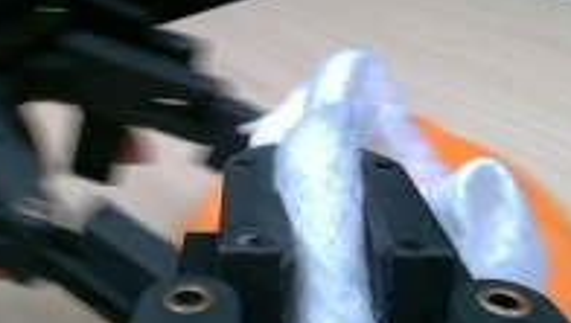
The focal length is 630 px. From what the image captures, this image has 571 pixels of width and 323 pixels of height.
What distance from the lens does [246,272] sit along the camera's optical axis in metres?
0.075

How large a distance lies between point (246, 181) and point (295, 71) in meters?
0.387

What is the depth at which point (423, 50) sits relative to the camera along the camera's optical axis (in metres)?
0.494

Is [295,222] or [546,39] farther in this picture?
[546,39]

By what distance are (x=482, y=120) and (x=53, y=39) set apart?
0.290 m

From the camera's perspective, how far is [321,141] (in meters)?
0.094

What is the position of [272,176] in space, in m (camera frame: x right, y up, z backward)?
(-0.002, -0.002, -0.096)

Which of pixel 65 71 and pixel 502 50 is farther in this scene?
pixel 502 50

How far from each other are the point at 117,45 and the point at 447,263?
0.143m

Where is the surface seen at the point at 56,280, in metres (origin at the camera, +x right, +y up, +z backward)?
(-0.049, -0.026, -0.132)

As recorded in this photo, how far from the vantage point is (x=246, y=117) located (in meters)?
0.184

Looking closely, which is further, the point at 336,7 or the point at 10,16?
the point at 336,7

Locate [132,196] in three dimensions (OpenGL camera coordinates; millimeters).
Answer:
(-86, -20, -349)

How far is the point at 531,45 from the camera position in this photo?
0.490 m

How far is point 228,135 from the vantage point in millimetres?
186

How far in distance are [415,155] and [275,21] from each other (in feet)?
1.475

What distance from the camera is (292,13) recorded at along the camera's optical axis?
0.575 meters

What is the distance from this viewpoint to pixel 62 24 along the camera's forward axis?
0.185m

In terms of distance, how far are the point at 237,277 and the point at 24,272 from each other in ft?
0.249

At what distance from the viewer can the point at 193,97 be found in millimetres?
184

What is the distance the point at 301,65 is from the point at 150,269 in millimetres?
377

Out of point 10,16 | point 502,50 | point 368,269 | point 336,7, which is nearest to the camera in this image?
point 368,269

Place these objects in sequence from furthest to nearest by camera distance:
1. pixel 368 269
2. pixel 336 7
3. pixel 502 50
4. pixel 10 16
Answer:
pixel 336 7, pixel 502 50, pixel 10 16, pixel 368 269
